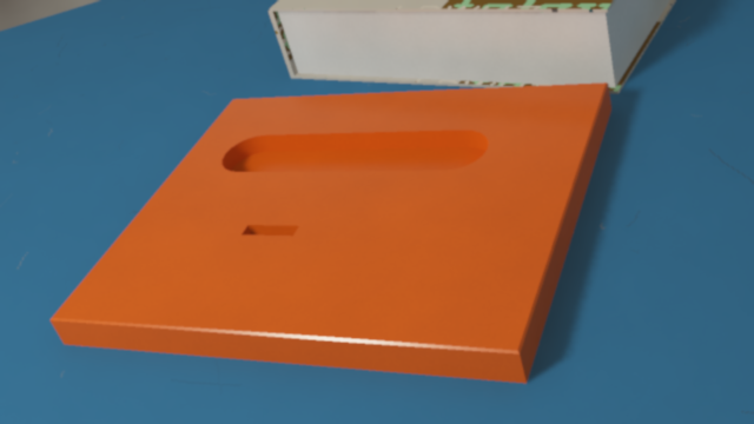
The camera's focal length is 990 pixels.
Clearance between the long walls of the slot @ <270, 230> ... 0.4 centimeters
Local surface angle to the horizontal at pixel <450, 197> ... 0 deg
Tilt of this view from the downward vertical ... 56 deg
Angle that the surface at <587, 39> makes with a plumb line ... 0 deg
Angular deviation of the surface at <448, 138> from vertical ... 0 deg
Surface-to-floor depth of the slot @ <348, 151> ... 0.6 centimeters
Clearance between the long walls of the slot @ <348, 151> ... 2.0 centimeters
